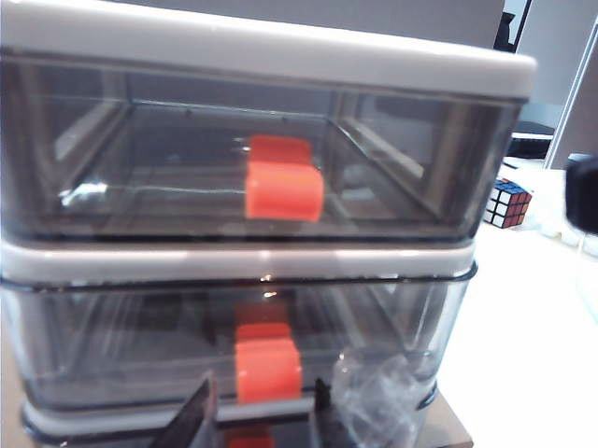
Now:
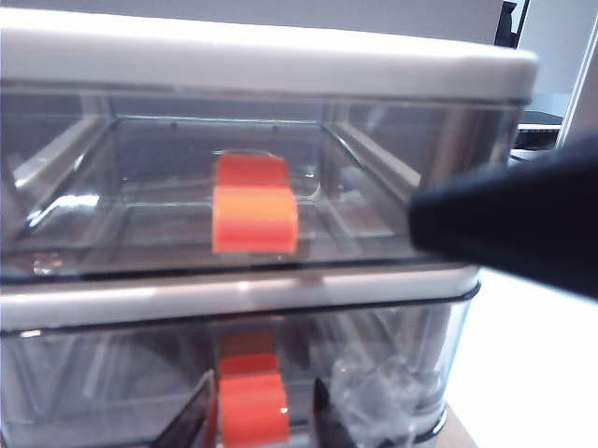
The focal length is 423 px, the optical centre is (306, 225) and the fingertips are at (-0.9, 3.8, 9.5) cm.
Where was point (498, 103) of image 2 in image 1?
[499, 100]
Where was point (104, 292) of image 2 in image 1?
[133, 253]
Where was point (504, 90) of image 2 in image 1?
[505, 88]
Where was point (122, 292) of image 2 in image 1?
[151, 256]
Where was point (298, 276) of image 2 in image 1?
[314, 249]
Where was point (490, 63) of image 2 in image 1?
[491, 62]
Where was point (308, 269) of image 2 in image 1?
[324, 242]
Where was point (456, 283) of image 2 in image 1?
[455, 263]
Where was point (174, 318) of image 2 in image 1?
[195, 282]
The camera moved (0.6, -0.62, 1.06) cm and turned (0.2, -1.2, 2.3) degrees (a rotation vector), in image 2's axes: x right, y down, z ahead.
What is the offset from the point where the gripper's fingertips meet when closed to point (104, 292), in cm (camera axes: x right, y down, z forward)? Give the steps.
In image 1: (133, 253)
Lens distortion: small
With the camera's turn undone = (133, 253) rotated by (-0.2, 1.2, -2.3) degrees = (144, 261)
Shift in x = 144 - 104 = 40 px
Pixels from centre = 144 - 306 = -162 px
Depth = (focal length * move right - pixels from centre * move ahead) / shift = (423 * 0.6 - (-162) * 1.06) / 40 = (253.8 - (-171.72)) / 40 = 425.52 / 40 = 10.6 cm
Right of the camera = (x - centre x) * depth / focal length = (104 - 306) * 10.6 / 423 = -5.1 cm
Down from the camera = (y - centre y) * depth / focal length = (292 - 225) * 10.6 / 423 = 1.7 cm
Offset = (right, down, depth) - fingertips = (-5.1, 1.7, 10.6) - (-0.9, 3.8, 9.5) = (-4.2, -2.1, 1.1) cm
Is that point where the fingertips would close? no
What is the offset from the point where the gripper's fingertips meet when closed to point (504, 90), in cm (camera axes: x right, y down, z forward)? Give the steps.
In image 1: (505, 88)
Lens distortion: small
With the camera's turn undone = (505, 88) rotated by (-0.2, 1.2, -2.3) degrees = (510, 80)
Shift in y = 80 - 90 = -10 px
Pixels from centre = 80 - 225 = -145 px
Depth = (focal length * move down - pixels from centre * move ahead) / shift = (423 * (-0.62) - (-145) * 1.06) / (-10) = (-262.26 - (-153.7)) / (-10) = -108.56 / (-10) = 10.9 cm
Right of the camera = (x - centre x) * depth / focal length = (504 - 306) * 10.9 / 423 = 5.1 cm
Down from the camera = (y - centre y) * depth / focal length = (90 - 225) * 10.9 / 423 = -3.5 cm
Offset = (right, down, depth) - fingertips = (5.1, -3.5, 10.9) - (-0.9, 3.8, 9.5) = (6.0, -7.3, 1.4) cm
Is that point where the fingertips would close? no
